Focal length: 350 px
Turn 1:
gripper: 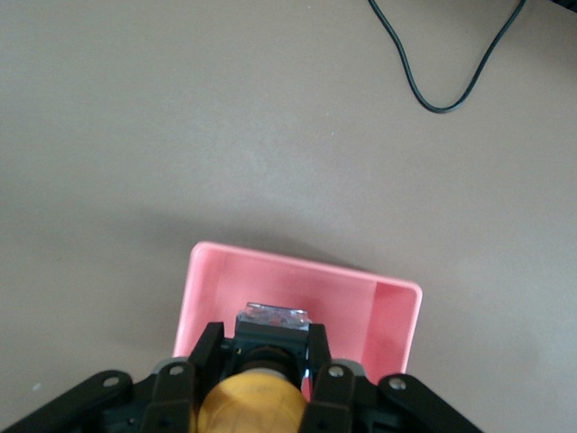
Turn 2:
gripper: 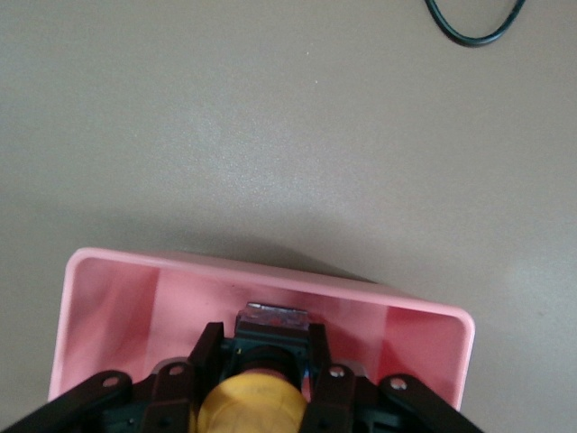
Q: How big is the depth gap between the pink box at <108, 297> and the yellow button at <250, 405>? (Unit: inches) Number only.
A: 1.3
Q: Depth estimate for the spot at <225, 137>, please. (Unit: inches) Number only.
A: 7.4
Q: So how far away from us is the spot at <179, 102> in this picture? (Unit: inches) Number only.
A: 7.4
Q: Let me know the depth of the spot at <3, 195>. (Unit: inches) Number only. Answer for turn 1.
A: 10.9
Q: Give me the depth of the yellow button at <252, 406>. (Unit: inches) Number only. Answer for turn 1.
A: 4.3
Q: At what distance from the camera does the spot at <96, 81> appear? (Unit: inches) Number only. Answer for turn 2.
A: 7.4
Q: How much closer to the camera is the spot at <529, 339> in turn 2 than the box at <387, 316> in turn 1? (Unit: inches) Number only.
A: 2.3
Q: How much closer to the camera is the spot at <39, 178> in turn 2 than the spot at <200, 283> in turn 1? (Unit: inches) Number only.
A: 1.6
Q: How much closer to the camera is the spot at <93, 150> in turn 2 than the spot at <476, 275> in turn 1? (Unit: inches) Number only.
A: 3.8
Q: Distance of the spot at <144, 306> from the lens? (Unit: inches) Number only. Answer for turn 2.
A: 6.9
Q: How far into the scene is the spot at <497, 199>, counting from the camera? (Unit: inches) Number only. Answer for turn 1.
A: 11.2
